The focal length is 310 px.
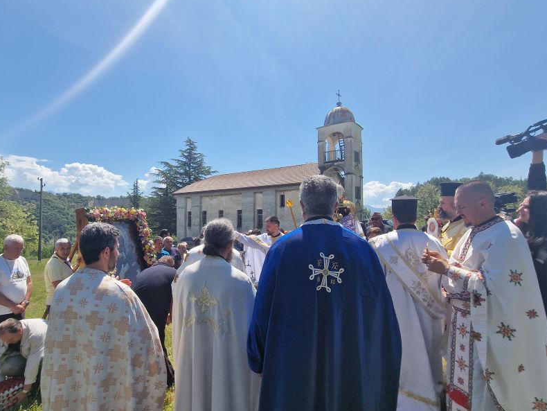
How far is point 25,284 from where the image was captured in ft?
15.4

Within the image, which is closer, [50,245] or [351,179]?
[351,179]

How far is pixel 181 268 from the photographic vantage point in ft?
10.1

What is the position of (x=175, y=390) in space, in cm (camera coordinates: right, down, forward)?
(-85, 159, 255)

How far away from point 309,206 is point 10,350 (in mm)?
4673

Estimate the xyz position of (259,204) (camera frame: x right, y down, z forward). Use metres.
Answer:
(-1.53, -0.06, 32.86)

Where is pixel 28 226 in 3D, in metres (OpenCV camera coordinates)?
(-30.93, 2.75, 36.87)

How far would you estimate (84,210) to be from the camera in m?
5.06

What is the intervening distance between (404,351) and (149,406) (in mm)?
2751

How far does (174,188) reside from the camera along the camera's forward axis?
4431cm

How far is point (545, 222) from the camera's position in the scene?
3476mm

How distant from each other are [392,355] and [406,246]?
5.35 feet

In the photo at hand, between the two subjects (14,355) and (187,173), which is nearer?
(14,355)

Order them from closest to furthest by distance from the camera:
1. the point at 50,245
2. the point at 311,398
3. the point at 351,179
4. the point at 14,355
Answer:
the point at 311,398 < the point at 14,355 < the point at 351,179 < the point at 50,245

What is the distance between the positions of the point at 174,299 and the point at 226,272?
24.5 inches

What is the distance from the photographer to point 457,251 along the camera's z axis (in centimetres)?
339

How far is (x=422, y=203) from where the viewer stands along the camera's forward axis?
53.0 meters

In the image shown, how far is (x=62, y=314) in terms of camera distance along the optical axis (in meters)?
2.15

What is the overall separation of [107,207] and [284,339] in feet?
18.3

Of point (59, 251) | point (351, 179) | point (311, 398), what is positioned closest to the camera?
point (311, 398)

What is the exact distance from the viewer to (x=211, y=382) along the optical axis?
254 cm

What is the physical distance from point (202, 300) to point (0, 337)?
341 centimetres

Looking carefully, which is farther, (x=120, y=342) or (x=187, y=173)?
(x=187, y=173)
